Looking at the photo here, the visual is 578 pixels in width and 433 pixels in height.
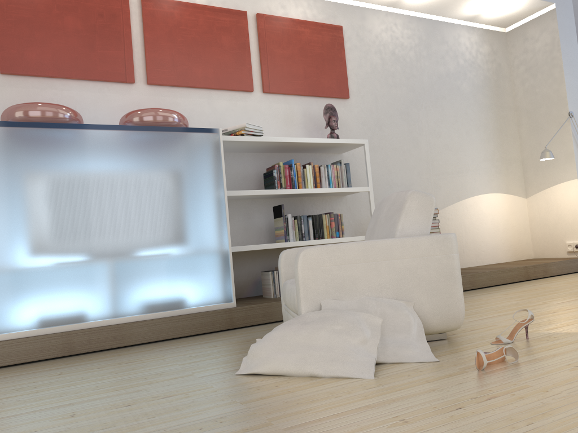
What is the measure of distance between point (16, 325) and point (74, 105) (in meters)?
1.84

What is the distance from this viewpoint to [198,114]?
4.56 m

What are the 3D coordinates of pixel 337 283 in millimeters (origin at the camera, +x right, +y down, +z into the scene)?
(250, 343, 2563)

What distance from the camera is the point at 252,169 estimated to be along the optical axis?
15.6 feet

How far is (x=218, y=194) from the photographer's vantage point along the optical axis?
3.86 meters

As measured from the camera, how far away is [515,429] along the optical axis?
1.43m

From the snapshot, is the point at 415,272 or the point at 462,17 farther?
the point at 462,17

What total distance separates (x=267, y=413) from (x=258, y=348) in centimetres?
63

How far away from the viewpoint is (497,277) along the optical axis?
5.13 metres

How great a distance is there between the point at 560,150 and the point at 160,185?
491 cm

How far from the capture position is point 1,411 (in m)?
2.11

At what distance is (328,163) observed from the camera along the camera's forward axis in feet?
16.9

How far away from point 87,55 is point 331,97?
2378 mm

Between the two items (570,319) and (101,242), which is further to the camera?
(101,242)

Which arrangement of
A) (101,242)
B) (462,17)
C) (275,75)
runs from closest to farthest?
(101,242), (275,75), (462,17)

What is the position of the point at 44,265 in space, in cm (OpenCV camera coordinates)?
(-159, 32, 326)

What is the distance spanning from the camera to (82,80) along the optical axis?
13.5 ft

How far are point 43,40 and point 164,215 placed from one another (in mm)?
1774

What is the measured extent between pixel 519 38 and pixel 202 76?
4.37 meters

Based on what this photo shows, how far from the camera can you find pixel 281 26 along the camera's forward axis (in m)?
5.02

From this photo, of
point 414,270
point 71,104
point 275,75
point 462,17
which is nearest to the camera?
point 414,270

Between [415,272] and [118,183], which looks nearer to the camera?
[415,272]

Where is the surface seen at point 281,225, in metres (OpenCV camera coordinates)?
(-0.06, 0.08, 4.44)
